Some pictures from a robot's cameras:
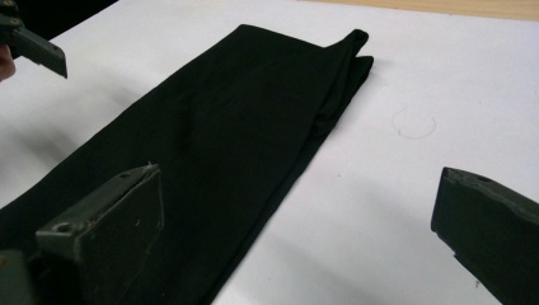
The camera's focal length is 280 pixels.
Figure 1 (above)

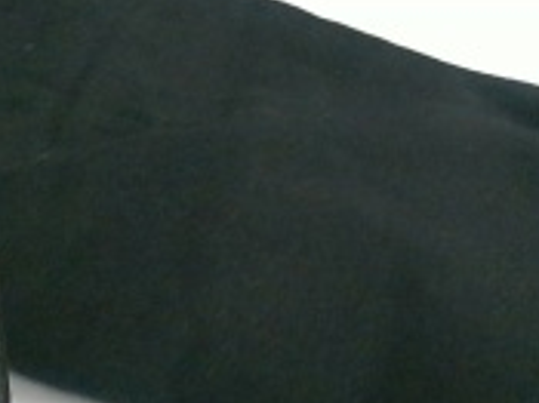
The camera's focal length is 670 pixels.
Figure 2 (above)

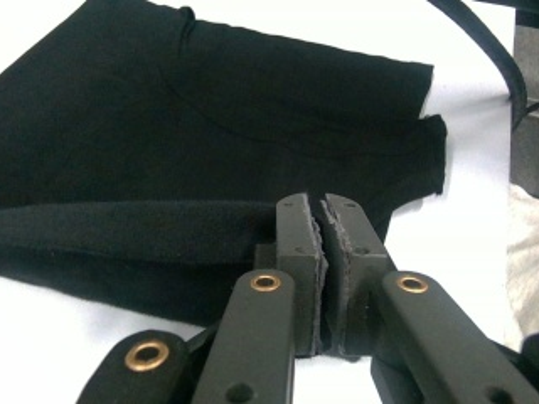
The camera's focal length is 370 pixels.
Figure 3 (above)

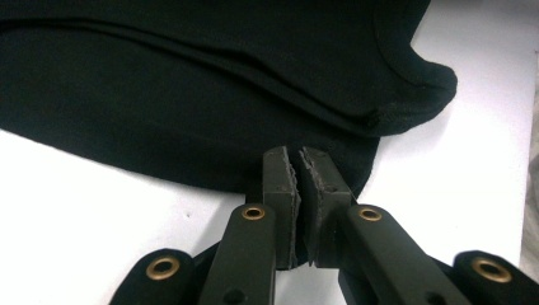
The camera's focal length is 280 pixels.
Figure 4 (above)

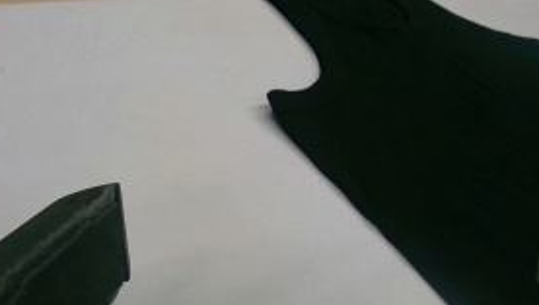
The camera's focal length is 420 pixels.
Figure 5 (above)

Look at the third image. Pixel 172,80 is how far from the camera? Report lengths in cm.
29.2 centimeters

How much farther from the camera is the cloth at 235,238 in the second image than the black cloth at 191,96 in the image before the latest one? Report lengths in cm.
6.4 centimeters

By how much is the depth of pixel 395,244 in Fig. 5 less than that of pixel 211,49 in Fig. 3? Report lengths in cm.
11.1 centimeters

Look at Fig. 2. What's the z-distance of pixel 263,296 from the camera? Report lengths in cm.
18.5 centimeters

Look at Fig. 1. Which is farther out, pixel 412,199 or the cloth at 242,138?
the cloth at 242,138

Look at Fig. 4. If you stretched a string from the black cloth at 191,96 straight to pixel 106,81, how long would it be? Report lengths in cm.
4.4 centimeters

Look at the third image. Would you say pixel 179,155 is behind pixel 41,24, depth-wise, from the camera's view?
no

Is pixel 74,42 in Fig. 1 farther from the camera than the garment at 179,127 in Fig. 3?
yes

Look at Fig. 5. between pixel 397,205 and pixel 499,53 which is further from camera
pixel 499,53

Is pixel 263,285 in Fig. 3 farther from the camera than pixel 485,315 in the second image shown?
no

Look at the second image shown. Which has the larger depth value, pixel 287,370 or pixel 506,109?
pixel 506,109

